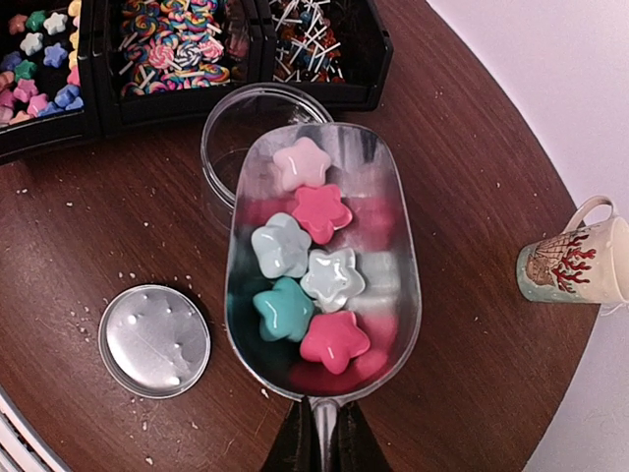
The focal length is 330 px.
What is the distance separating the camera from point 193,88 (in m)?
0.218

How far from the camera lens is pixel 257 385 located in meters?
0.246

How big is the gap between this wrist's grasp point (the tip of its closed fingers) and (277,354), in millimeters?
23

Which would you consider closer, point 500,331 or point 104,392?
point 104,392

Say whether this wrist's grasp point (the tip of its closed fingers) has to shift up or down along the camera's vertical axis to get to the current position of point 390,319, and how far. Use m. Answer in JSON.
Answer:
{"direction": "up", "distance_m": 0.028}

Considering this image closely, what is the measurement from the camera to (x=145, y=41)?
23.4 centimetres

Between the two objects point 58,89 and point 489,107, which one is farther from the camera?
point 489,107

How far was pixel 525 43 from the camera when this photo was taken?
373 mm

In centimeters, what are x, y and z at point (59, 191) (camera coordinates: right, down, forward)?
(-21.7, -3.5, 21.9)

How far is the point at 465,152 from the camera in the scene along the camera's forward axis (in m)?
0.372

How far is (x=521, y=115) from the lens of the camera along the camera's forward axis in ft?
1.450

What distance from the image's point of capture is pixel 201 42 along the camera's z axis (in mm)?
253

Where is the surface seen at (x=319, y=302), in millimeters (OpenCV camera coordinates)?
(0, 22, 106)

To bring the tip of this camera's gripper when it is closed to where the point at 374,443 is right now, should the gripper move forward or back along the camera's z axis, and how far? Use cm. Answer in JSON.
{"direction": "back", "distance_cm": 2.6}

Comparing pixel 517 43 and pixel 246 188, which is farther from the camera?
pixel 517 43

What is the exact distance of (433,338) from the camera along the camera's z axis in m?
0.308

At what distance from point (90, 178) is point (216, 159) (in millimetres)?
112

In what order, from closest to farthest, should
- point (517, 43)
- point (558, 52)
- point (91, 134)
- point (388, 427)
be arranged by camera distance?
point (91, 134)
point (388, 427)
point (558, 52)
point (517, 43)

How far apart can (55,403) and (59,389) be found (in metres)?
0.014

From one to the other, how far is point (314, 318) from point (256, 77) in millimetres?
196

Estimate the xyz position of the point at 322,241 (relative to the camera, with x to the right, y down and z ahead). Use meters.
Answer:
(0.001, 0.003, 0.114)

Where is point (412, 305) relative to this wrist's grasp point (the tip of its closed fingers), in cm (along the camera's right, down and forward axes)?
(2.6, -3.3, 0.3)

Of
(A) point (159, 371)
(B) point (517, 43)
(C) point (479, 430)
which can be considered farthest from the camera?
(B) point (517, 43)

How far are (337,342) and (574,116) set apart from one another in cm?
52.6

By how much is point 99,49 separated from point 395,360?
0.770 feet

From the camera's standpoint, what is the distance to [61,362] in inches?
7.68

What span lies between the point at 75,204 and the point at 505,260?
0.454 meters
